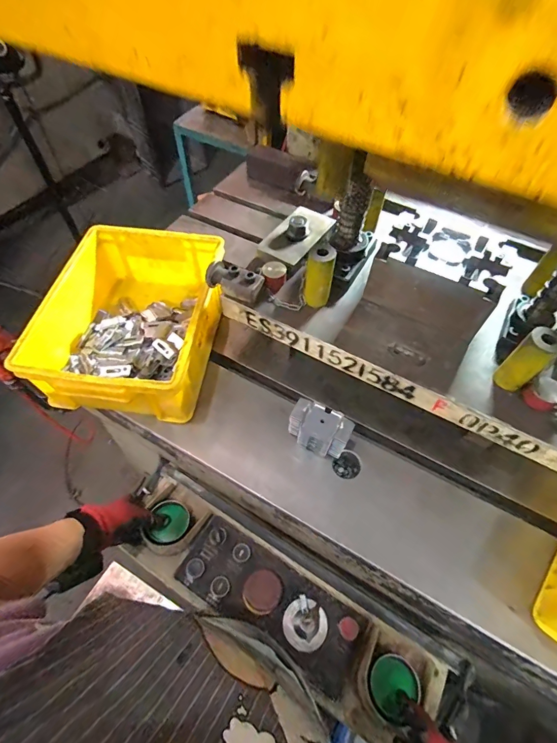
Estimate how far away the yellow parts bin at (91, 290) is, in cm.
68.1
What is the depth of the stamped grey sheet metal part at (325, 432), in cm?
59.6
